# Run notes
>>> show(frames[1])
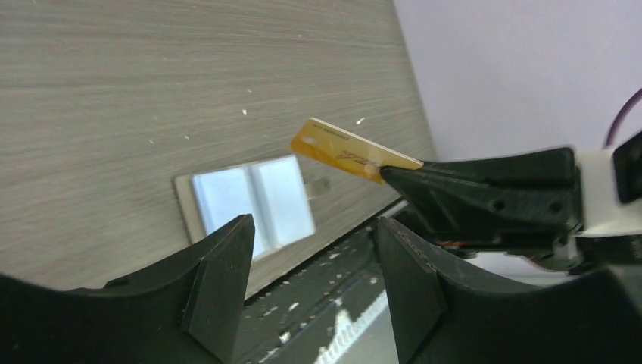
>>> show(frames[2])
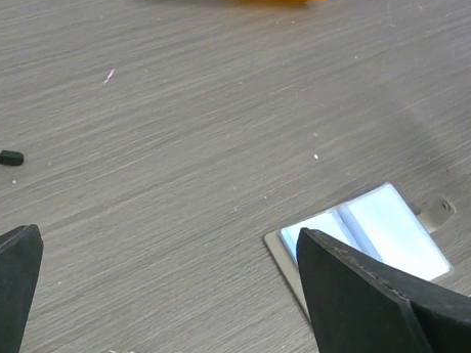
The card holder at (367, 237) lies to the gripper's right.
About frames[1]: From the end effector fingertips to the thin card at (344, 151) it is 86mm.
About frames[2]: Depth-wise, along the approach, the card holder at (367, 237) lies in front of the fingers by 143mm.
